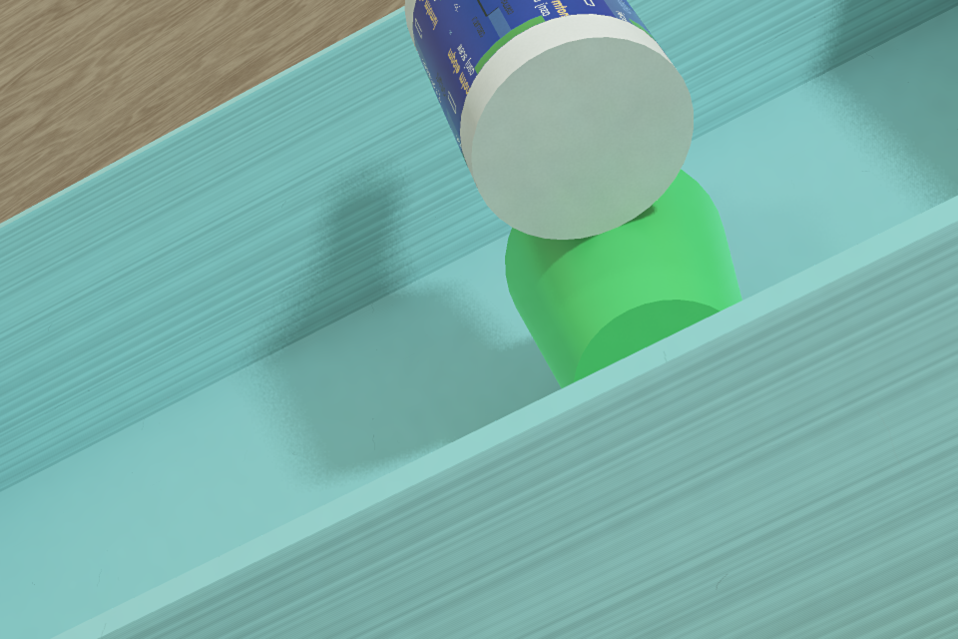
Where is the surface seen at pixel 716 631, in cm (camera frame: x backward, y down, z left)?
(-30.9, 6.7, -5.1)

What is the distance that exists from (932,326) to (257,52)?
3.533 metres

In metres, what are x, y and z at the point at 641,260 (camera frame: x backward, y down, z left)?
(-0.435, -0.018, -0.049)

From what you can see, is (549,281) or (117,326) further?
(117,326)

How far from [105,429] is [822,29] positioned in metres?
0.394

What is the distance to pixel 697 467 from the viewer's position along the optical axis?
0.291 metres

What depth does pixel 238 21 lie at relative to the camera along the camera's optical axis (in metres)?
3.648

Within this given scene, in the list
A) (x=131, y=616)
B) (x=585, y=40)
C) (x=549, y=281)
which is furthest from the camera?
(x=549, y=281)

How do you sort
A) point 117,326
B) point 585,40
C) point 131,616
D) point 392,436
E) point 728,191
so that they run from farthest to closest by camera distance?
point 117,326 > point 728,191 > point 392,436 > point 585,40 > point 131,616

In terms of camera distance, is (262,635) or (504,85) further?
(504,85)

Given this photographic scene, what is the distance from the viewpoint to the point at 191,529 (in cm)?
59.2

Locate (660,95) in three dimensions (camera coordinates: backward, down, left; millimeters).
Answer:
(-428, -66, -54)

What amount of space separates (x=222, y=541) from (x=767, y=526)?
0.319m

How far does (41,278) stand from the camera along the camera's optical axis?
682 mm

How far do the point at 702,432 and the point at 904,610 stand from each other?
65mm

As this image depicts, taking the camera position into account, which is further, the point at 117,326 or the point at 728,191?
the point at 117,326

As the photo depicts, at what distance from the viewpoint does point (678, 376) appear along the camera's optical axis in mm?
282

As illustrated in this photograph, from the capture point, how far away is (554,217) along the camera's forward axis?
1.462 ft

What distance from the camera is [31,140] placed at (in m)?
3.452

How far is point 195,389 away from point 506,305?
0.180 metres

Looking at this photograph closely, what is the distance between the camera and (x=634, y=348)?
0.421 metres

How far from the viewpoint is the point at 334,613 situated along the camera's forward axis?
30.0 cm

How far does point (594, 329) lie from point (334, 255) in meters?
0.288
